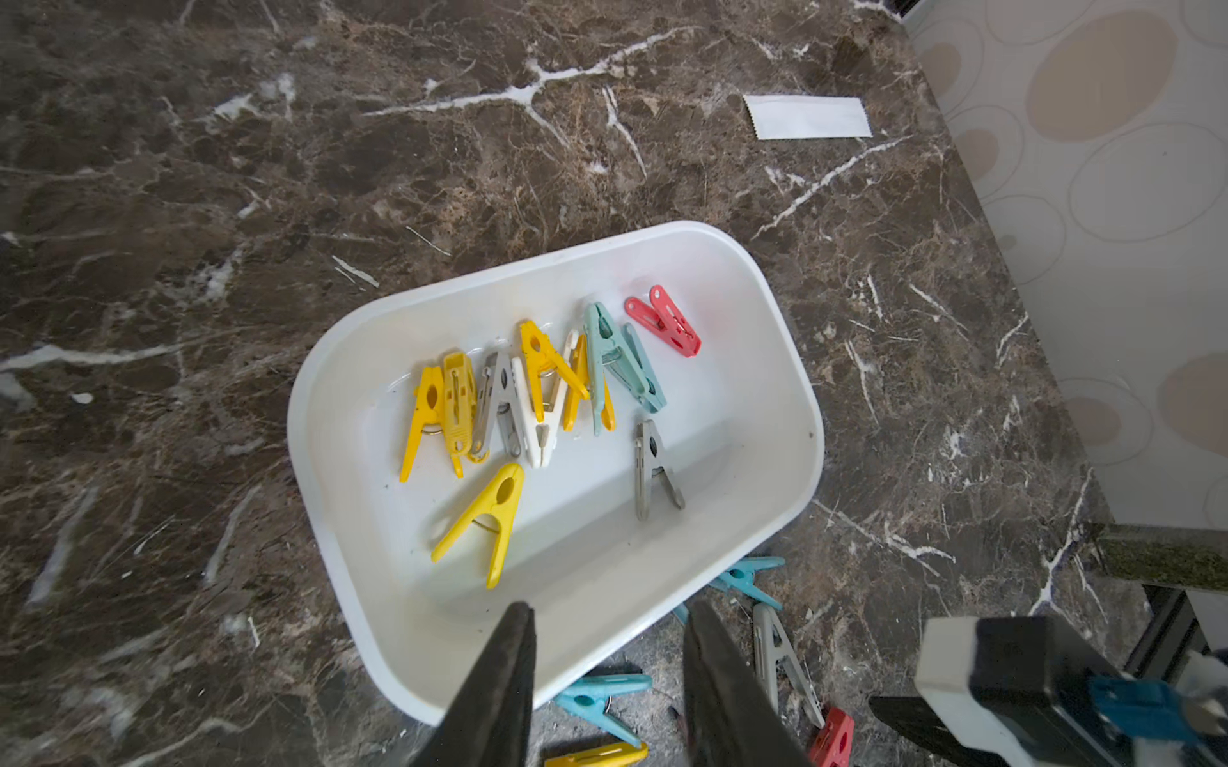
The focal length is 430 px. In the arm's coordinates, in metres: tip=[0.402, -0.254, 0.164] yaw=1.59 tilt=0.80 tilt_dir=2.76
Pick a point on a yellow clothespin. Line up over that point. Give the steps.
Yellow clothespin: pixel (496, 502)
Going straight down, the gripper lands at: (509, 558)
Gap right in the picture: about -0.008 m
Gap up in the picture: about 0.026 m
Picture right, in the arm's axes = (cos(yaw), sin(yaw)) = (cos(1.59), sin(1.59)) = (-0.019, 1.000)
Picture up, in the arm's axes = (-sin(yaw), cos(yaw)) = (-1.000, -0.019)
Move = gap right * picture right + gap up * picture up = -0.008 * (-0.019, 1.000) + 0.026 * (-1.000, -0.019) = (-0.026, -0.008) m
Goal = tip + move = (0.402, -0.254) + (-0.026, -0.008) = (0.376, -0.262) m
Length of the move = sqrt((-0.026)^2 + (-0.008)^2) = 0.027 m
Already lined up (within 0.02 m)? 0.027 >= 0.02, so no
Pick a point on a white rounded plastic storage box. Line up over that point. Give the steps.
White rounded plastic storage box: pixel (598, 568)
Going straight down, the gripper lands at: (509, 558)
Gap right in the picture: about 0.052 m
Gap up in the picture: about -0.008 m
Picture right, in the arm's axes = (cos(yaw), sin(yaw)) = (cos(1.59), sin(1.59)) = (-0.019, 1.000)
Picture up, in the arm's axes = (-sin(yaw), cos(yaw)) = (-1.000, -0.019)
Move = gap right * picture right + gap up * picture up = 0.052 * (-0.019, 1.000) + (-0.008) * (-1.000, -0.019) = (0.007, 0.052) m
Goal = tip + move = (0.402, -0.254) + (0.007, 0.052) = (0.409, -0.202) m
Length of the move = sqrt(0.007^2 + 0.052^2) = 0.052 m
Already lined up (within 0.02 m)? 0.052 >= 0.02, so no
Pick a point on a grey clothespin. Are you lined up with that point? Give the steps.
Grey clothespin: pixel (650, 451)
Going straight down, the gripper lands at: (509, 558)
Gap right in the picture: about 0.081 m
Gap up in the picture: about 0.053 m
Picture right, in the arm's axes = (cos(yaw), sin(yaw)) = (cos(1.59), sin(1.59)) = (-0.019, 1.000)
Picture up, in the arm's axes = (-sin(yaw), cos(yaw)) = (-1.000, -0.019)
Move = gap right * picture right + gap up * picture up = 0.081 * (-0.019, 1.000) + 0.053 * (-1.000, -0.019) = (-0.055, 0.080) m
Goal = tip + move = (0.402, -0.254) + (-0.055, 0.080) = (0.347, -0.174) m
Length of the move = sqrt((-0.055)^2 + 0.080^2) = 0.097 m
Lined up (within 0.02 m)? 0.097 >= 0.02, so no
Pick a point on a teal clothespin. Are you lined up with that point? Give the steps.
Teal clothespin: pixel (586, 698)
Going straight down, the gripper lands at: (509, 558)
Gap right in the picture: about 0.046 m
Gap up in the picture: about -0.069 m
Picture right, in the arm's axes = (cos(yaw), sin(yaw)) = (cos(1.59), sin(1.59)) = (-0.019, 1.000)
Picture up, in the arm's axes = (-sin(yaw), cos(yaw)) = (-1.000, -0.019)
Move = gap right * picture right + gap up * picture up = 0.046 * (-0.019, 1.000) + (-0.069) * (-1.000, -0.019) = (0.068, 0.047) m
Goal = tip + move = (0.402, -0.254) + (0.068, 0.047) = (0.470, -0.207) m
Length of the move = sqrt(0.068^2 + 0.047^2) = 0.083 m
Lined up (within 0.02 m)? 0.083 >= 0.02, so no
